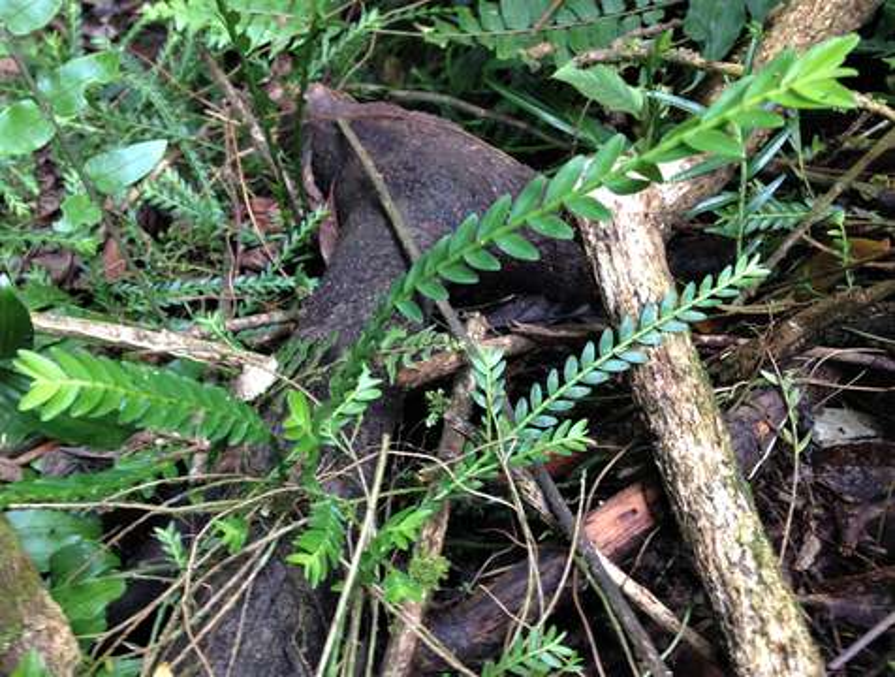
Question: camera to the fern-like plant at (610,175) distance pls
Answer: approx. 0.431 m

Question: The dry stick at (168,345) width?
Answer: approx. 0.010 m

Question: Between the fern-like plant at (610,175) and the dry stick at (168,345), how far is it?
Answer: approx. 0.231 m

